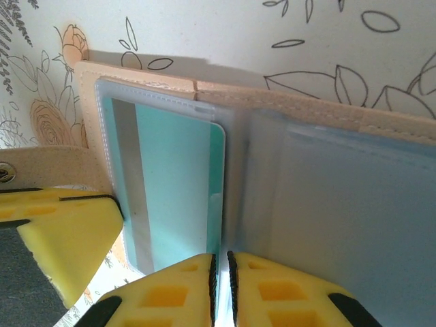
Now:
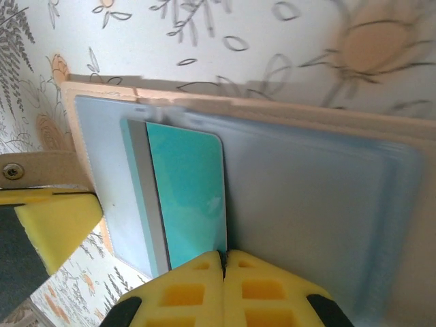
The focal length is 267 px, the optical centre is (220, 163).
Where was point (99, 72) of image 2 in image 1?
[137, 50]
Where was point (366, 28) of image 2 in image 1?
out of view
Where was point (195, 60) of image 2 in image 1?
[303, 41]
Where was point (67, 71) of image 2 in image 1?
[86, 47]
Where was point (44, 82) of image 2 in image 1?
[48, 60]
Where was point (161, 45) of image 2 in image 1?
[248, 18]
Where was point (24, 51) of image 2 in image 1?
[20, 18]
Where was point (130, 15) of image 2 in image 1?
out of view
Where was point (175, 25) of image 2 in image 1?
out of view
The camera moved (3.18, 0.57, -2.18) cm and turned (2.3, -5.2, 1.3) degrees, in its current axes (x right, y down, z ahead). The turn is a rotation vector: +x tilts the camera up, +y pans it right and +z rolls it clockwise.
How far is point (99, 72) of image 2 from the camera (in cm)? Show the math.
In image 1: (137, 50)
Lens distortion: small
Corrected for the turn = (137, 50) rotated by (-2.3, 5.2, -1.3) degrees = (162, 66)
Disparity in x = 162 - 99 = 63 px
Pixels from centre = 162 - 220 = -58 px
Depth = (focal length * move right - pixels from centre * move ahead) / disparity = (267 * 3.18 - (-58) * (-2.18)) / 63 = (849.06 - 126.44) / 63 = 722.62 / 63 = 11.5 cm
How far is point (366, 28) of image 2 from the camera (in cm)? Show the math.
In image 1: out of view, so can't triangulate
Depth ≈ 5.4 cm
